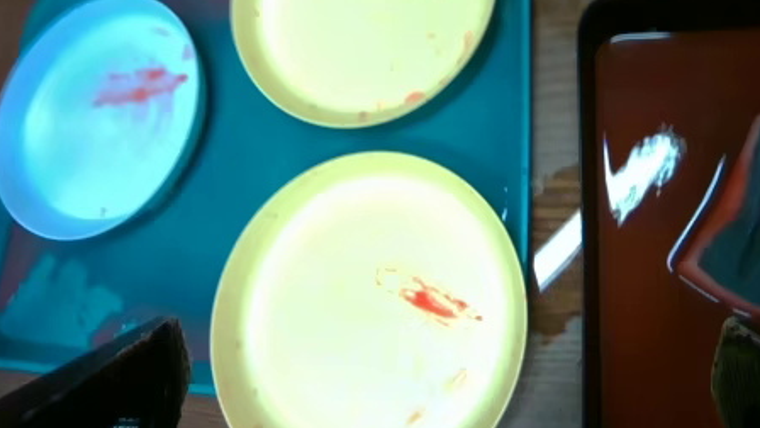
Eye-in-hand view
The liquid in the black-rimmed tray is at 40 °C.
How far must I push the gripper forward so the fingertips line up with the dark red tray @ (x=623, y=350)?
14.6 cm.
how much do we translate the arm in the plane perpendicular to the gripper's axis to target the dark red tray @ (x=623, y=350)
9.1 cm right, 14.7 cm down.
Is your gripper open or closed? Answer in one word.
Open
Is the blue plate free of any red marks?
No, the blue plate has a red smear on it.
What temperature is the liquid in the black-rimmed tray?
40 °C
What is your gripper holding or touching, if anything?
Your gripper isn't holding anything that can be seen.
